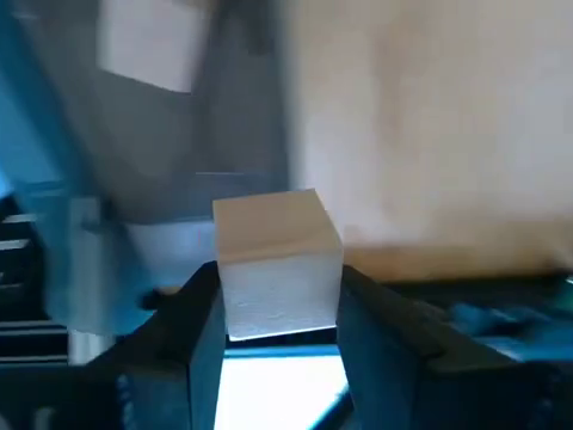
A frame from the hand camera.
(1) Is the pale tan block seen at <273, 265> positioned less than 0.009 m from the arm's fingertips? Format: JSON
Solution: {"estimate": false}
